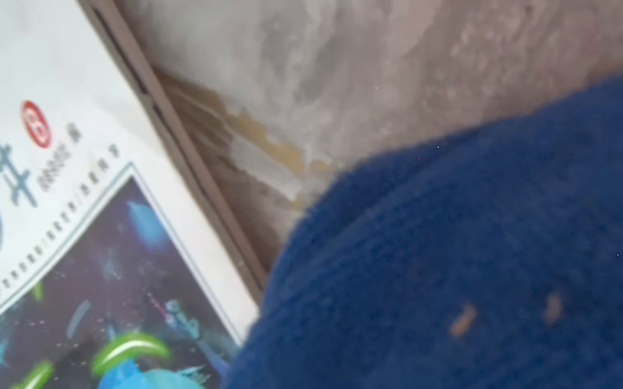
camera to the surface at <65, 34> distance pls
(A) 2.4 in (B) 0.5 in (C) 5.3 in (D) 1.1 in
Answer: C
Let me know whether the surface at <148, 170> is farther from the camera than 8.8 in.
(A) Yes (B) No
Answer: B
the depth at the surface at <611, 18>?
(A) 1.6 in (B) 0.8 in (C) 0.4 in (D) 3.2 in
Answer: D
